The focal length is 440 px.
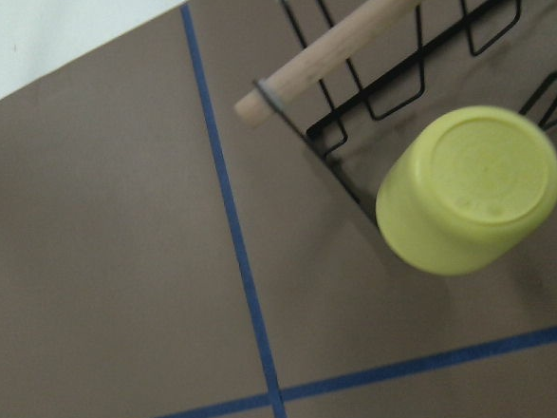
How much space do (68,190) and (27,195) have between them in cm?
5.9

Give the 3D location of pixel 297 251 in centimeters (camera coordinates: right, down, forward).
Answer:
(1.5, 3.4, 35.9)

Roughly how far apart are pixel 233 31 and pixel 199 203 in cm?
17.3

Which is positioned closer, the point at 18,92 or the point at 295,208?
the point at 295,208

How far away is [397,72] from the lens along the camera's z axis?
0.354m

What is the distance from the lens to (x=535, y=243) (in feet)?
0.984

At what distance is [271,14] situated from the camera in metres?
0.421

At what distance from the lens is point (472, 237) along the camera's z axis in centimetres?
17.0

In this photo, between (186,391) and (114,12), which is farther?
(114,12)

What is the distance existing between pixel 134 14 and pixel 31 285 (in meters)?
0.403

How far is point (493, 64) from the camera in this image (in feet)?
1.084

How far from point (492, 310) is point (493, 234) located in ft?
0.523

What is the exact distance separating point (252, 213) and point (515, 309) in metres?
0.212

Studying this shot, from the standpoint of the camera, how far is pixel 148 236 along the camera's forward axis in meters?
0.416

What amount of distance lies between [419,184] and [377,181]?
16.9 cm

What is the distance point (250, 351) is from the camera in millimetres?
356

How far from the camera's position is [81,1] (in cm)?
68.6

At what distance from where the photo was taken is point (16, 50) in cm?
71.4

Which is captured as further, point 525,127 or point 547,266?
point 547,266

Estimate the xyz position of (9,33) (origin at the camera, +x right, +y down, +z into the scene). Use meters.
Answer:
(-0.441, -0.288, 0.731)

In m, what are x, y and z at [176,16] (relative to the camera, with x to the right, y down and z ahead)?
(-0.107, -0.201, 0.466)

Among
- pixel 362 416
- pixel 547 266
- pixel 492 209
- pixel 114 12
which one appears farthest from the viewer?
pixel 114 12

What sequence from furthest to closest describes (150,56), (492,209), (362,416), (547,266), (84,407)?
(150,56)
(84,407)
(362,416)
(547,266)
(492,209)
